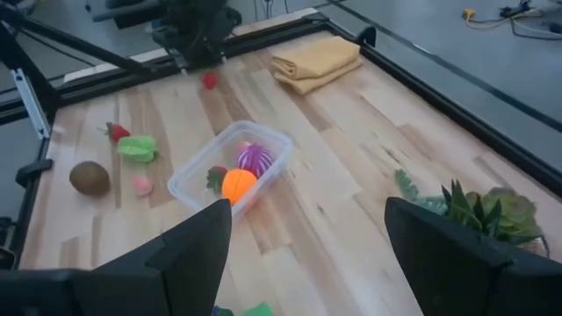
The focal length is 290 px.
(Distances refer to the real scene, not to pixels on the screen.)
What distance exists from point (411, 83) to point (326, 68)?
0.179 m

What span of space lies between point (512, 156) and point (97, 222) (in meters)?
0.646

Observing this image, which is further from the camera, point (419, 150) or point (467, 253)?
point (419, 150)

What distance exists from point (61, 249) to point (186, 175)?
208mm

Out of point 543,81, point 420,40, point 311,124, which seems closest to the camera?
point 311,124

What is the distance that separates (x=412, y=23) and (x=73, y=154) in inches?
129.53

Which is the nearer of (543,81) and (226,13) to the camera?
(226,13)

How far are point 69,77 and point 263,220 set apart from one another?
70.8cm

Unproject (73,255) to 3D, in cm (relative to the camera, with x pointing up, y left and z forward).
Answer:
(-13.6, 29.6, 40.1)

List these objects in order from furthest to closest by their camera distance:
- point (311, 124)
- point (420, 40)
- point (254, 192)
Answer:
1. point (420, 40)
2. point (311, 124)
3. point (254, 192)

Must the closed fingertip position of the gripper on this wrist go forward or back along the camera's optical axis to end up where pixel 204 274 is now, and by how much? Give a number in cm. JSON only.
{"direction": "back", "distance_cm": 3.0}

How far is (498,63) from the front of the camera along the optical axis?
2.288 meters

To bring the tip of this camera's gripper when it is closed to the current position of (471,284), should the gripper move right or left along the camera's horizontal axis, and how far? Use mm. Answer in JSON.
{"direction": "right", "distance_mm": 33}

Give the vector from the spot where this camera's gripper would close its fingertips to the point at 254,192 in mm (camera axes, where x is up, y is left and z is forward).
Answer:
(-26, 49, 282)

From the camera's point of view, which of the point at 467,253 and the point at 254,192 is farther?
the point at 254,192

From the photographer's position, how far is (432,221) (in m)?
0.082

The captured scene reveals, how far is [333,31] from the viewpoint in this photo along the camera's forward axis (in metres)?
0.788

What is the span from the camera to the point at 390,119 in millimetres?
531

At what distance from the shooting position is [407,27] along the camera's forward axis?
2.901 metres

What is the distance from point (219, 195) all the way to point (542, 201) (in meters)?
0.458

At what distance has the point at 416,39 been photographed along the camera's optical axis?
2.697 meters

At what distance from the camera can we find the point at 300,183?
451 millimetres

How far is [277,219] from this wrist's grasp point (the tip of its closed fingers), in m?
0.308

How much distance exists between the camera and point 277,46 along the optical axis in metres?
0.780

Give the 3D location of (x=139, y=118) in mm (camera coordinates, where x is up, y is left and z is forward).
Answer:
(90, 309, 614)

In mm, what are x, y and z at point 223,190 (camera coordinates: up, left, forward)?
(-43, 84, 407)

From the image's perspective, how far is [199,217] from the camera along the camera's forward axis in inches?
3.45
